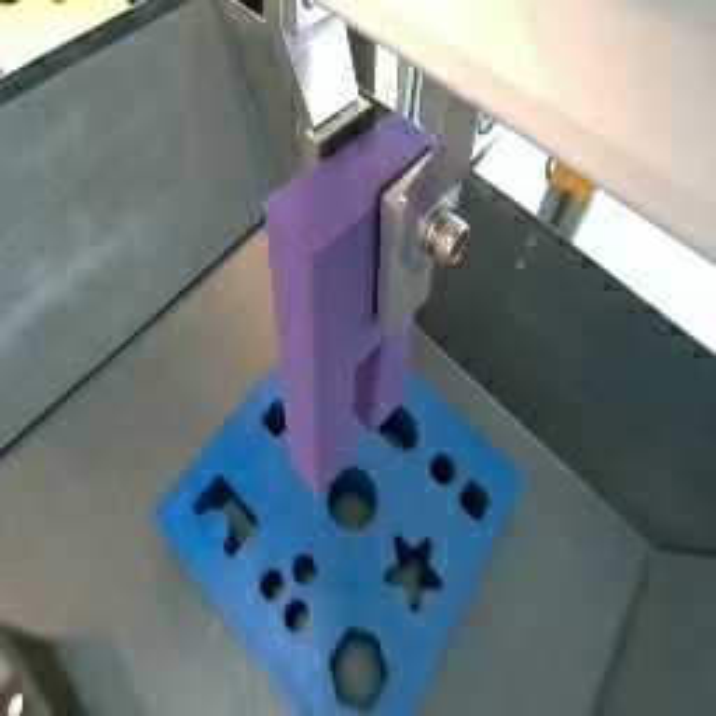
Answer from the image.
Question: distance camera the surface at (552, 588)
Tell me briefly.
Answer: The camera is 39.4 centimeters from the surface at (552, 588).

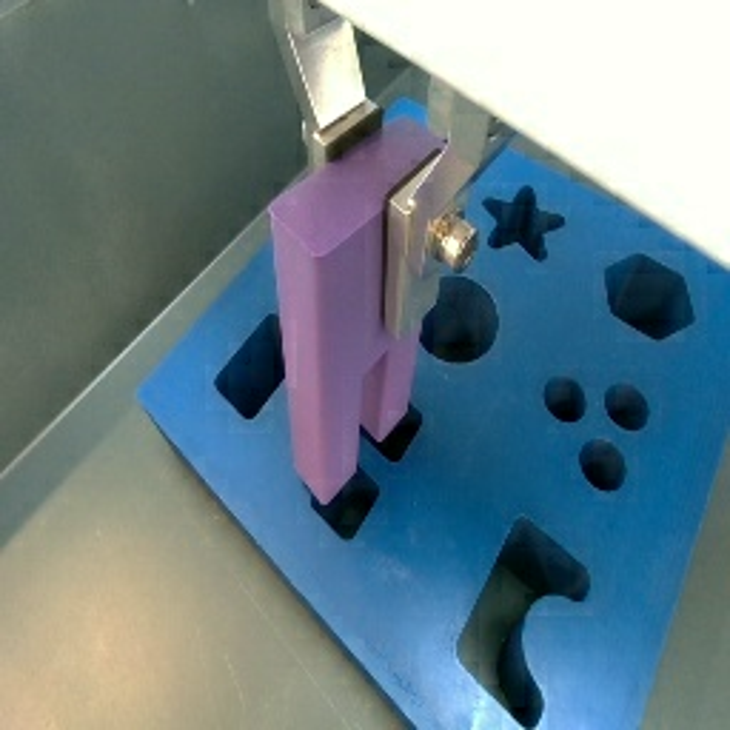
Question: distance camera the surface at (98, 469)
Tell me briefly.
Answer: The camera is 26.0 centimeters from the surface at (98, 469).

